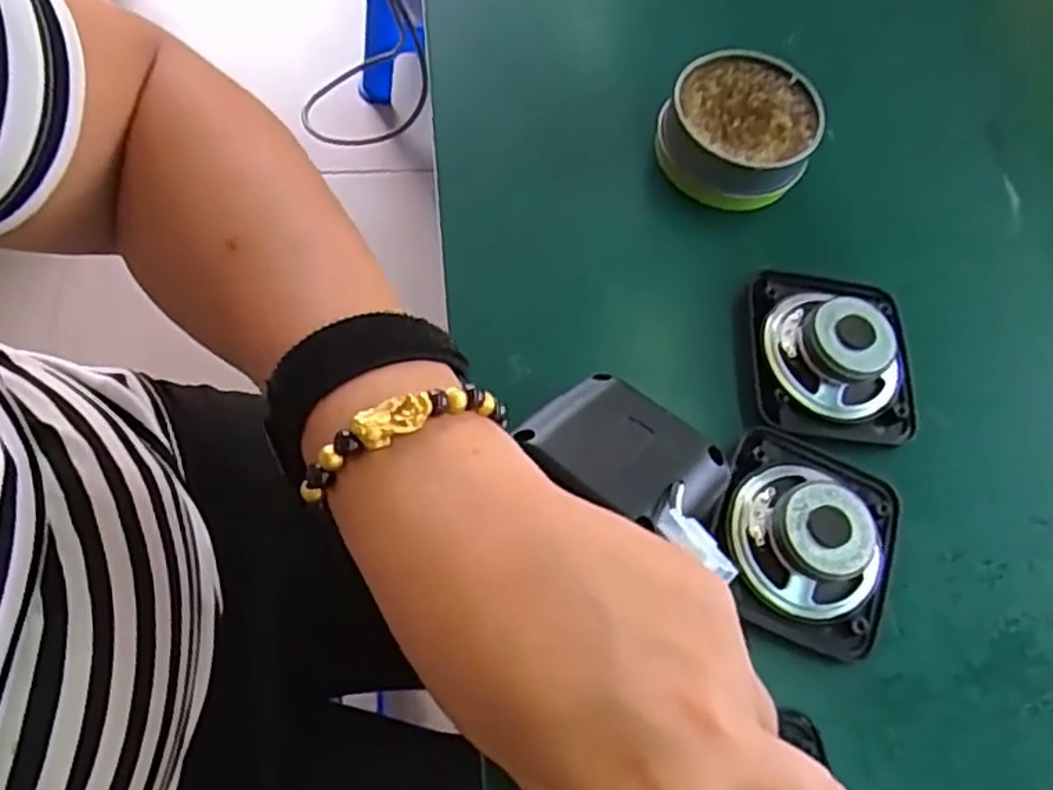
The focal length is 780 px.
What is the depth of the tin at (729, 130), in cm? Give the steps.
Edge pixels: (654, 133), (824, 132)
Actual size ≈ 7.5 cm
Apparent size = √((824 − 654)² + (133 − 132)²) = 170 px
Depth = focal length × actual size ÷ apparent size = 780 × 7.5 ÷ 170 = 34.4 cm
